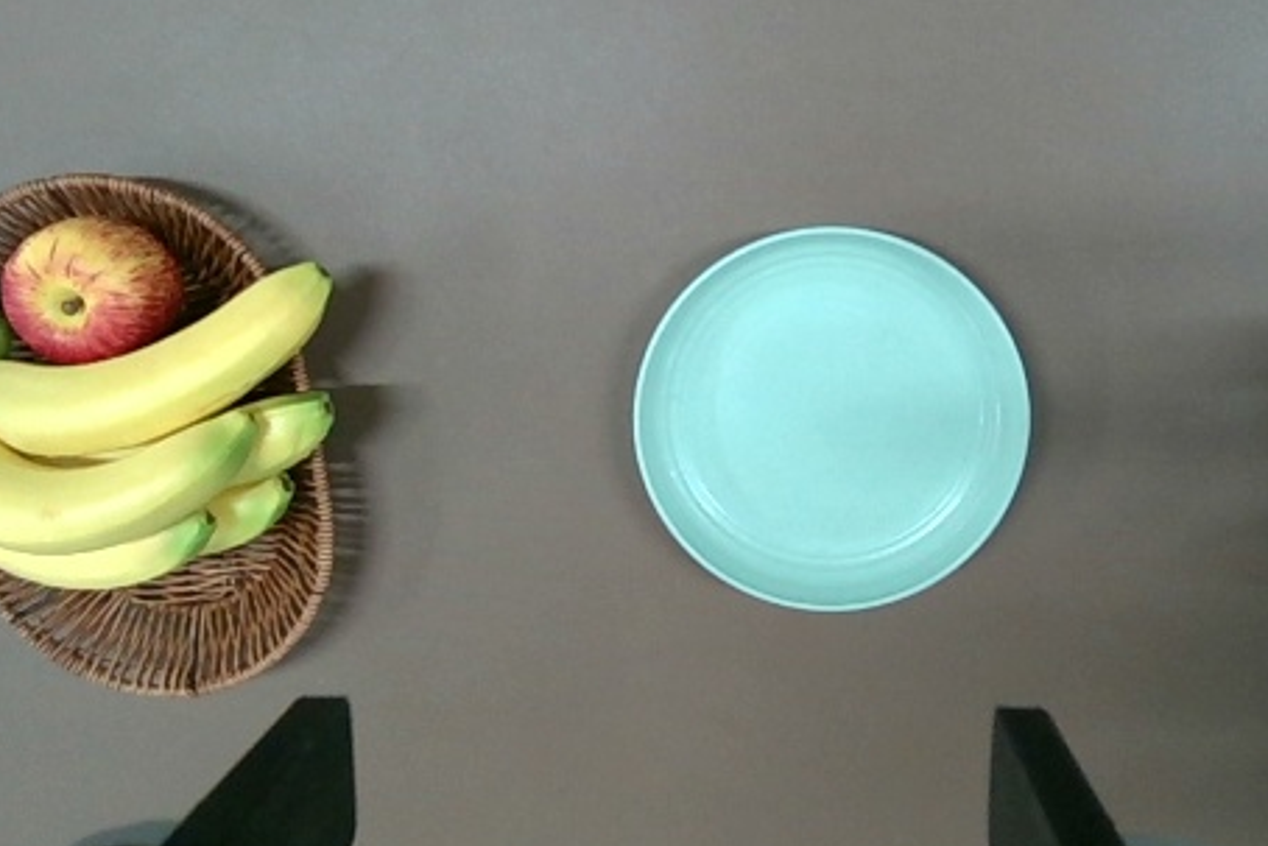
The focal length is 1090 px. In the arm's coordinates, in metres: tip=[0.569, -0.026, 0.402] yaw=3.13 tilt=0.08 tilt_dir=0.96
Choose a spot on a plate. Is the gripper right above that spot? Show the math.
Plate: at (830, 389)
Spot straight below the gripper: (758, 359)
Gap right in the image ≈ 0.037 m
Gap up in the image ≈ -0.017 m
Image right, in the arm's axes = (cos(yaw), sin(yaw)) = (cos(3.13), sin(3.13)) = (-1.000, 0.012)
Image up, in the arm's axes = (-sin(yaw), cos(yaw)) = (-0.012, -1.000)
Move = gap right * image right + gap up * image up = 0.037 * (-1.000, 0.012) + (-0.017) * (-0.012, -1.000) = (-0.037, 0.017) m
Goal = tip + move = (0.569, -0.026) + (-0.037, 0.017) = (0.532, -0.009) m
Length of the move = sqrt((-0.037)^2 + 0.017^2) = 0.041 m
Lined up (within 0.02 m)? 0.041 >= 0.02, so no
